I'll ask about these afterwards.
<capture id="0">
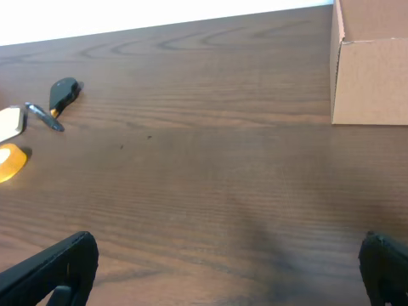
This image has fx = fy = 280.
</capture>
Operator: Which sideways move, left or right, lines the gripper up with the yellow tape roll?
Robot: Left.
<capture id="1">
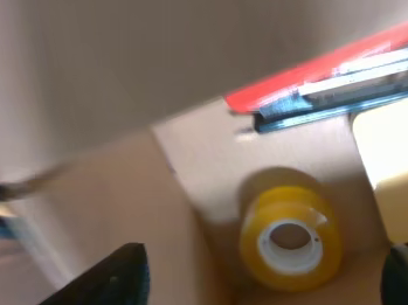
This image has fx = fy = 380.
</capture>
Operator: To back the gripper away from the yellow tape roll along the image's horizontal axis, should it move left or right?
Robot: Left.
